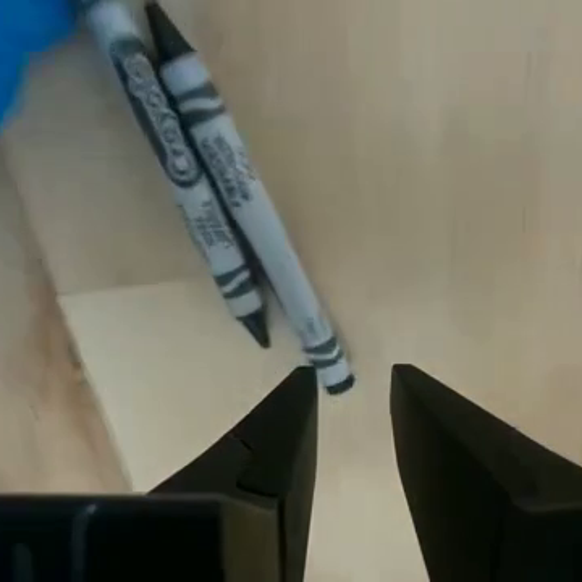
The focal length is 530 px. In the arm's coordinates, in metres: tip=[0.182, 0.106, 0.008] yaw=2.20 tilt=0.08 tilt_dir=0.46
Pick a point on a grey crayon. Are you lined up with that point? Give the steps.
Grey crayon: at (207, 120)
Spot straight below the gripper: (355, 329)
Error right in the picture ≈ -0.031 m
Error up in the picture ≈ 0.051 m
Picture right, in the arm's axes = (cos(yaw), sin(yaw)) = (cos(2.20), sin(2.20)) = (-0.589, 0.808)
Picture up, in the arm's axes = (-sin(yaw), cos(yaw)) = (-0.808, -0.589)
Move = error right * picture right + error up * picture up = -0.031 * (-0.589, 0.808) + 0.051 * (-0.808, -0.589) = (-0.023, -0.055) m
New position = tip + move = (0.182, 0.106) + (-0.023, -0.055) = (0.159, 0.051) m
Length of the move = sqrt((-0.023)^2 + (-0.055)^2) = 0.060 m
Lined up (within 0.02 m)? 0.060 >= 0.02, so no
